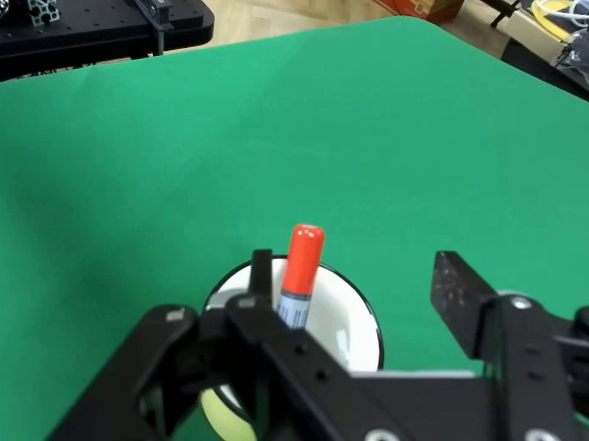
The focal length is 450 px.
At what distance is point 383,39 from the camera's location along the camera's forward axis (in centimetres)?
59.5

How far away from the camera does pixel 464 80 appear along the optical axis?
0.57 meters

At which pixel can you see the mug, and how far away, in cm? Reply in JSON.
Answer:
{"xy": [355, 325], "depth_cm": 22.6}

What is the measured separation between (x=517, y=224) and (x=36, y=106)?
0.45 metres

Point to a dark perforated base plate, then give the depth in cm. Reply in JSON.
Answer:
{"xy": [2, 36], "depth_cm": 43.9}

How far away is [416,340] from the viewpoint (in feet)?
1.09

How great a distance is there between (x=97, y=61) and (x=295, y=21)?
182.4 centimetres

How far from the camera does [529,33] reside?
4.519ft

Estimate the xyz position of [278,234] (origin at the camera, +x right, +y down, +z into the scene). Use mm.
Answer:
(-13, 11, 364)

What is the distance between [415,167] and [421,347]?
0.623ft

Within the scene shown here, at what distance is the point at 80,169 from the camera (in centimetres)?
36.1

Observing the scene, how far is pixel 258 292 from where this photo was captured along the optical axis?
5.04 inches

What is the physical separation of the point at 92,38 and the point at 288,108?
0.23 m

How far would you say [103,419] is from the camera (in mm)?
80

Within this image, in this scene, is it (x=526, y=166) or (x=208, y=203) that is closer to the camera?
(x=208, y=203)

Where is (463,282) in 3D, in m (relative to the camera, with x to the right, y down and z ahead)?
(0.053, 0.019, 0.143)

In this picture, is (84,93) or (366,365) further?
(84,93)

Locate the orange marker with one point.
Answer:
(303, 260)

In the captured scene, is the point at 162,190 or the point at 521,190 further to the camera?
the point at 521,190

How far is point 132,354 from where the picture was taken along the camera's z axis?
9.7cm
